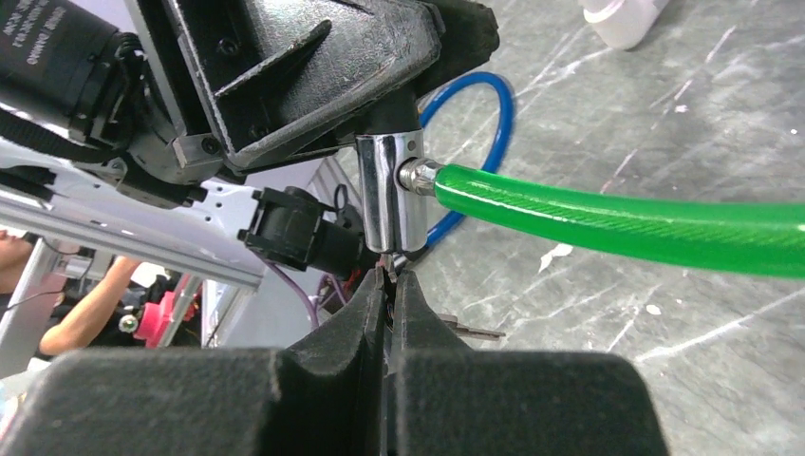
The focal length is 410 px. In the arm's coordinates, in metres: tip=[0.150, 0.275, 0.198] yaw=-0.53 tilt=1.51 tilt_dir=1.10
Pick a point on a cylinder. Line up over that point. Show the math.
Cylinder: at (395, 216)
Where the gripper would land: (634, 372)
Gap right in the picture ≈ 0.020 m (as if seen from straight overhead; perspective puts the point's pixel left of the landing spot)
Gap up in the picture ≈ 0.009 m
Picture right, in the arm's axes = (cos(yaw), sin(yaw)) = (cos(-0.53), sin(-0.53)) = (0.863, -0.506)
Picture up, in the arm's axes = (-sin(yaw), cos(yaw)) = (0.506, 0.863)
Move = gap right × picture right + gap up × picture up = 0.020 × (0.863, -0.506) + 0.009 × (0.506, 0.863) = (0.022, -0.002) m
New position = tip + move = (0.150, 0.275) + (0.022, -0.002) = (0.172, 0.273) m
Distance to move = √(0.022² + (-0.002)²) = 0.022 m
Lined up to begin with (within 0.02 m)? 0.022 ≥ 0.02, so no
